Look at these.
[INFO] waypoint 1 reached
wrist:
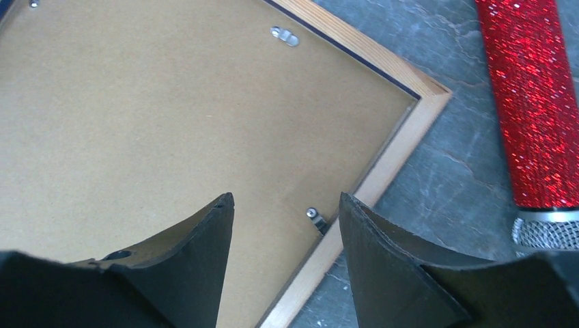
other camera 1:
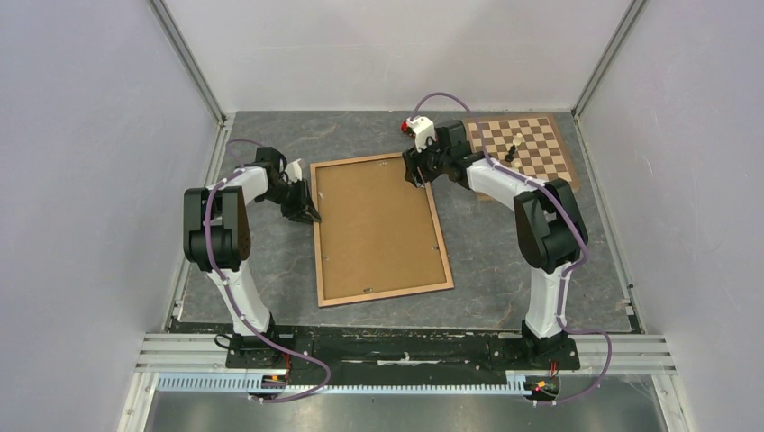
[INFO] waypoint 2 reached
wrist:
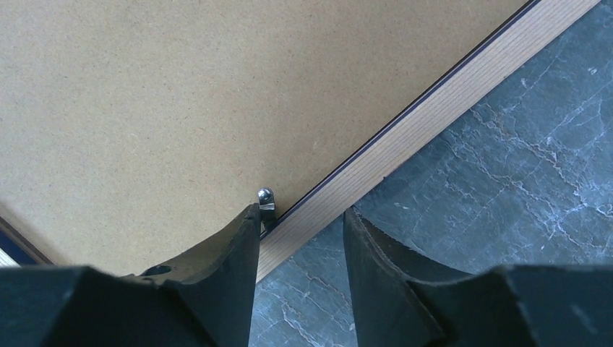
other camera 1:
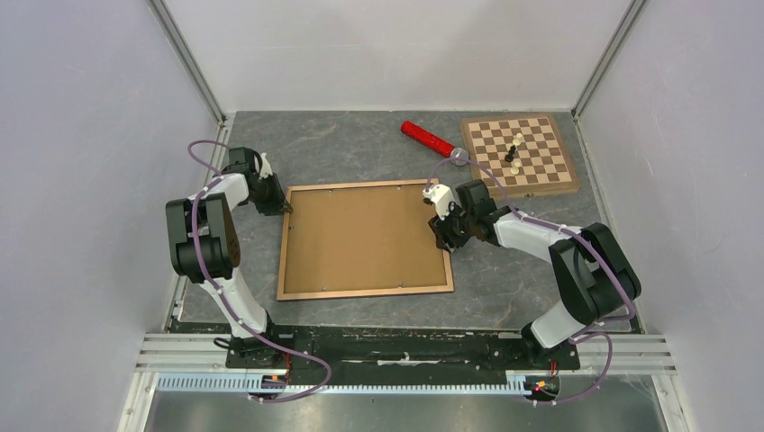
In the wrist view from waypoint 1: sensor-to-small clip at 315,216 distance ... 21 cm
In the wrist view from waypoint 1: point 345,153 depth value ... 21 cm
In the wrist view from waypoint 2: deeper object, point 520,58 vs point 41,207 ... Point 41,207
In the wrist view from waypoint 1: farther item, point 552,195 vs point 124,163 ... Point 124,163
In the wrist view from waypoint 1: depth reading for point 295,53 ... 22 cm
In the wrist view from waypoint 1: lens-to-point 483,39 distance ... 20 cm
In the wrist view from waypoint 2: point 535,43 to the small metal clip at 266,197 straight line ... 13 cm
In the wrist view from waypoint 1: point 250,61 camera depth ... 22 cm
